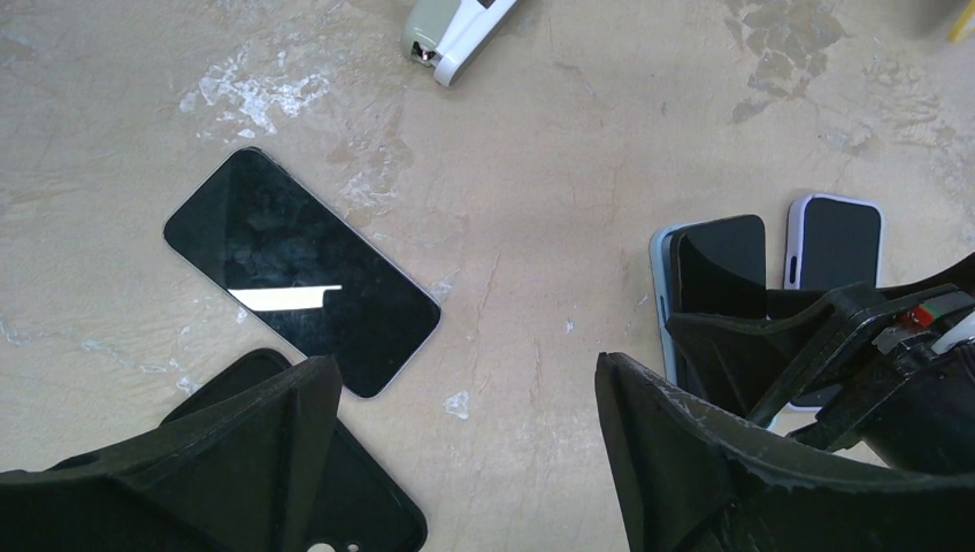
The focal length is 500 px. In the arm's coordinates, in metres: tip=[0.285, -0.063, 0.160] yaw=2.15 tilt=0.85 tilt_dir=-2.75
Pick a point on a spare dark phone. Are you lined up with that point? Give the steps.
Spare dark phone: pixel (299, 288)
Where the gripper would land if it went straight down: (429, 324)
Offset right in the image ≈ -0.071 m
Offset up in the image ≈ 0.021 m
Image right, in the arm's axes = (cos(yaw), sin(yaw)) = (cos(2.15), sin(2.15)) = (-0.547, 0.837)
Image up, in the arm's axes = (-sin(yaw), cos(yaw)) = (-0.837, -0.547)
Move = offset right × image right + offset up × image up = -0.071 × (-0.547, 0.837) + 0.021 × (-0.837, -0.547) = (0.021, -0.071) m
New position = tip + move = (0.285, -0.063) + (0.021, -0.071) = (0.306, -0.134) m
Distance to move = √(0.021² + (-0.071)²) = 0.074 m
Lined up (within 0.02 m)? 0.074 ≥ 0.02, so no
